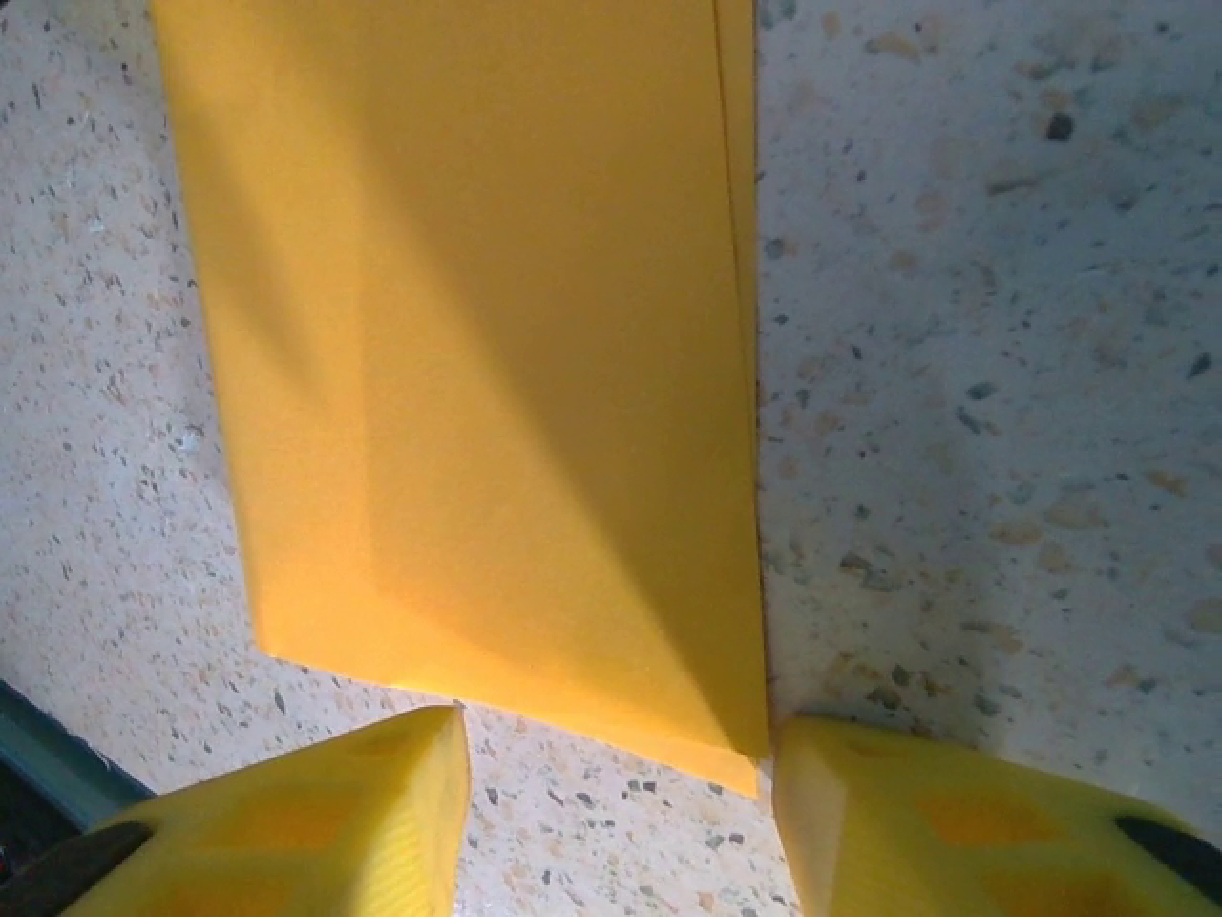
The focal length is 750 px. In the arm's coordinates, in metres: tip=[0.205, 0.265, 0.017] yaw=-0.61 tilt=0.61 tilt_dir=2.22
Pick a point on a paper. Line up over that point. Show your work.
Paper: pixel (468, 230)
Where the gripper would land: (660, 709)
Offset right in the picture ≈ -0.027 m
Offset up in the picture ≈ 0.062 m
Picture right, in the arm's axes = (cos(yaw), sin(yaw)) = (cos(-0.61), sin(-0.61)) = (0.820, -0.573)
Picture up, in the arm's axes = (-sin(yaw), cos(yaw)) = (0.573, 0.820)
Move = offset right × picture right + offset up × picture up = -0.027 × (0.820, -0.573) + 0.062 × (0.573, 0.820) = (0.013, 0.066) m
Target = tip + move = (0.205, 0.265) + (0.013, 0.066) = (0.218, 0.331) m
Length of the move = √(0.013² + 0.066²) = 0.067 m
Already lined up (within 0.02 m)? 0.067 ≥ 0.02, so no
